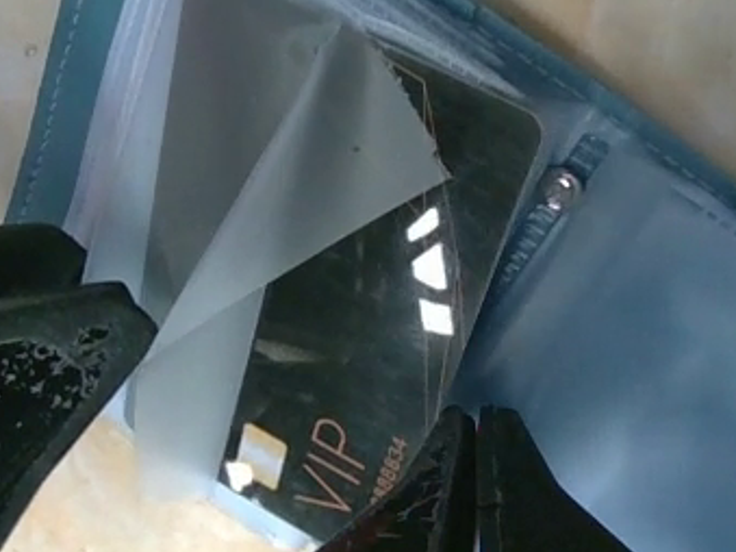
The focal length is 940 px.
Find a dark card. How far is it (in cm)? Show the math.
Pixel: (370, 309)
Endpoints: (293, 270), (464, 339)
Span in pixels = √((464 - 293)² + (339 - 270)²) = 184 px
Actual span ≈ 2.9 cm
Distance from the camera = focal length × actual span / span in pixels = 940 × 2.9 / 184 = 14.8 cm
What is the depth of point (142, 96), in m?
0.149
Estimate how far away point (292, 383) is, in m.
0.154
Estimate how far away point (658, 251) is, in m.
0.133
